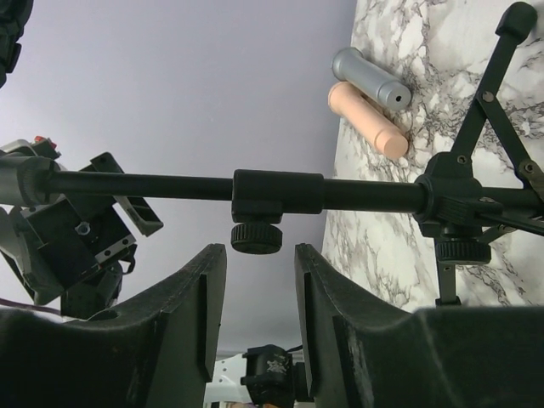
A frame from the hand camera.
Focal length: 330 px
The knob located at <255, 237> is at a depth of 5 inches.
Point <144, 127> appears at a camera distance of 27 inches.
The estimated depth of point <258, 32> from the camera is 24 inches.
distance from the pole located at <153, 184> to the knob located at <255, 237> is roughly 2 inches
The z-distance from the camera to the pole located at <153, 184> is 6 inches.
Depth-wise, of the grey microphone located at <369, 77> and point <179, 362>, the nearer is point <179, 362>.
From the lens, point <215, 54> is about 25 inches away.
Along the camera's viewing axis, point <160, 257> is 32 inches out.
